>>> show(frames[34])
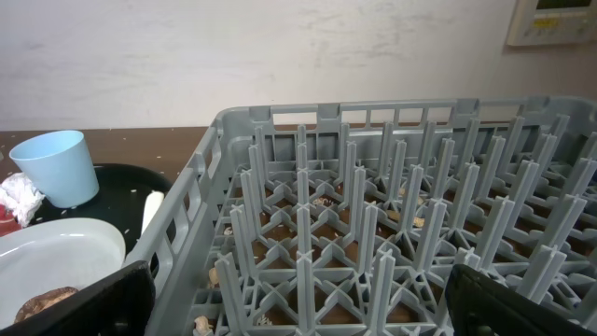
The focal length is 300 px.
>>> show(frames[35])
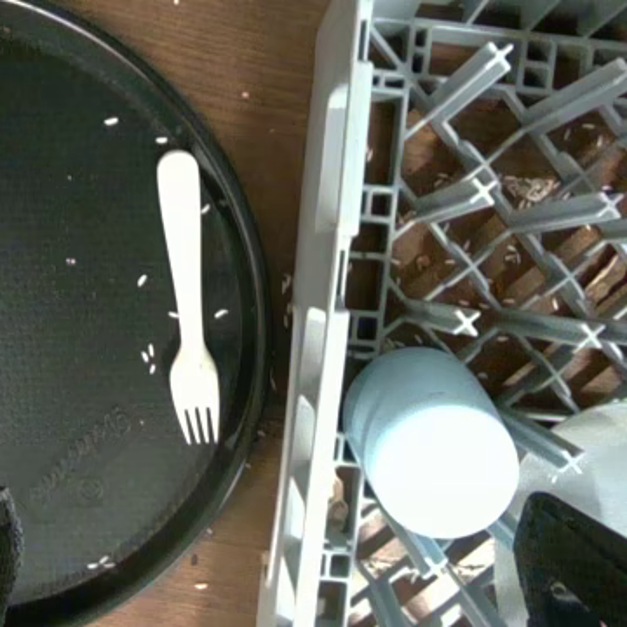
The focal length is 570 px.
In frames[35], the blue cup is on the right.
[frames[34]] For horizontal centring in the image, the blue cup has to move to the right.
